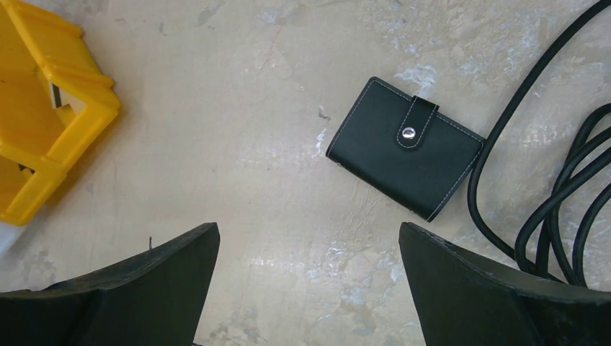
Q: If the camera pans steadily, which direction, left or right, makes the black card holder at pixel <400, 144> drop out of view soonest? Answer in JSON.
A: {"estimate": "left"}
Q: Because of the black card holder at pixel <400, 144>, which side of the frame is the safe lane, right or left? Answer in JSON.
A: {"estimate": "left"}
